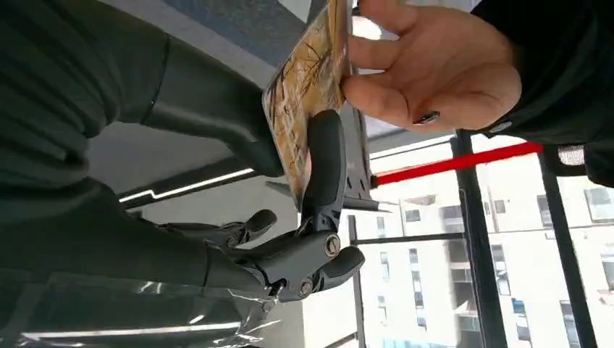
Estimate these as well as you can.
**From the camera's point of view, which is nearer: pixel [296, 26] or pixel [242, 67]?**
Pixel [296, 26].

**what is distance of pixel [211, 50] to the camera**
1.83 metres from the camera.

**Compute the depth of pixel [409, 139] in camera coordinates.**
Around 3.34 metres.

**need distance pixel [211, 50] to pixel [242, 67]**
About 0.24 metres.

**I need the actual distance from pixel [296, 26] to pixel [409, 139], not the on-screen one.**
It comes to 2.08 metres.

